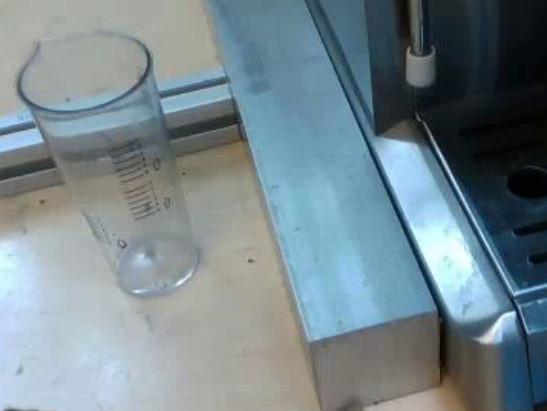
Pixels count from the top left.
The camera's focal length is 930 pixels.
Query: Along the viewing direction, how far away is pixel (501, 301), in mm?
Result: 337 millimetres from the camera.
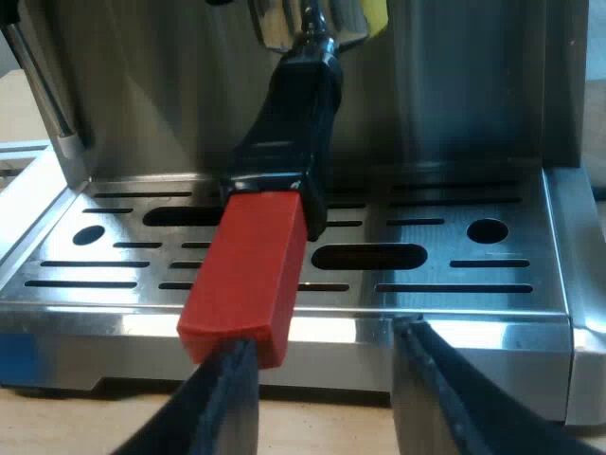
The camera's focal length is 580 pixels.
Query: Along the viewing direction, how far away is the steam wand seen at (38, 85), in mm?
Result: 343 millimetres from the camera.
